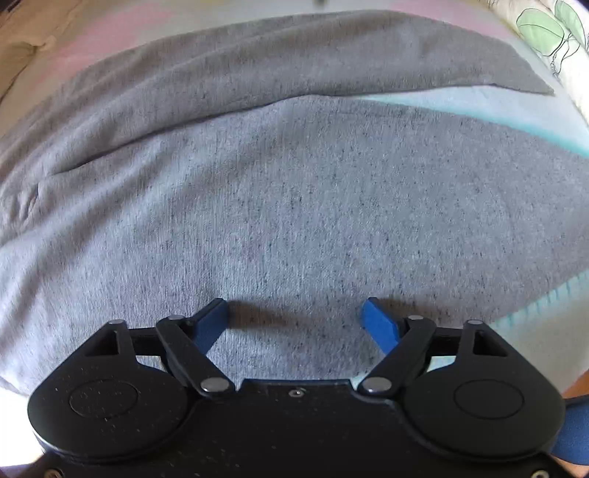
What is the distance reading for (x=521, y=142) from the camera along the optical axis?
20.4cm

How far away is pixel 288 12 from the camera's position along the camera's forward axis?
255 millimetres

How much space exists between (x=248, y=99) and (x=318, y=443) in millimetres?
213

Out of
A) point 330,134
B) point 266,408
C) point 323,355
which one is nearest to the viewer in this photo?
point 266,408

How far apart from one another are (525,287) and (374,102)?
192 mm

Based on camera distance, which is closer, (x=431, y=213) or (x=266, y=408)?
(x=266, y=408)

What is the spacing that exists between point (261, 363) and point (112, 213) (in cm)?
14.6

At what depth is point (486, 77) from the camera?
0.231 m

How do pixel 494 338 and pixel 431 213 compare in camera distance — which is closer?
pixel 494 338

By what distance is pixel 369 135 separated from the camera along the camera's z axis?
190mm

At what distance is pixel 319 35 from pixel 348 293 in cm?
25.4

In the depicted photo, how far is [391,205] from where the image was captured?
17.5 centimetres

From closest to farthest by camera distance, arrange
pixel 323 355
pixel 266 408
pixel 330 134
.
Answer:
pixel 266 408, pixel 323 355, pixel 330 134

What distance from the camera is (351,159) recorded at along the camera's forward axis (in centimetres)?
18.4

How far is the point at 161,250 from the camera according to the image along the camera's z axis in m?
0.158

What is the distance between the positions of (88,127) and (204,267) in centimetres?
16.4

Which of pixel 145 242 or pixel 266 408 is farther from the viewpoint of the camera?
pixel 145 242

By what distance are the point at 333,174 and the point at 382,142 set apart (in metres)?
0.049

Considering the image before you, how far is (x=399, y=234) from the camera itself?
6.65 inches

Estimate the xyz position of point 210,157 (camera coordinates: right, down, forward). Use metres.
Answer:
(-0.062, -0.062, 0.179)

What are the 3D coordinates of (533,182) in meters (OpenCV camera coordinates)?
(0.225, -0.061, 0.189)

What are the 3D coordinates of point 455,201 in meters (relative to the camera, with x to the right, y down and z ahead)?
(0.115, -0.033, 0.178)

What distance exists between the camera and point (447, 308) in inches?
6.02
